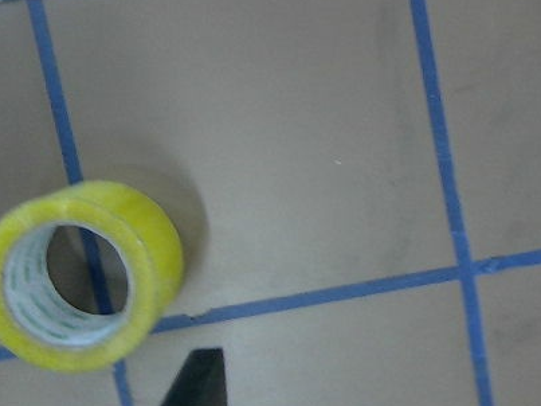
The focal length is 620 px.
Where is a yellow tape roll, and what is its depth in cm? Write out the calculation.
Position in the image: (38, 327)
Edge pixels: (51, 194), (111, 361)
Size in pixels = √((111 - 51)² + (361 - 194)²) = 177 px
True size ≈ 10.6 cm
Distance from the camera = focal length · true size / size in pixels = 620 · 10.6 / 177 = 37.1 cm
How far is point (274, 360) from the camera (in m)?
0.422
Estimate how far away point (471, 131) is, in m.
0.399
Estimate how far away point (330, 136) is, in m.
0.402
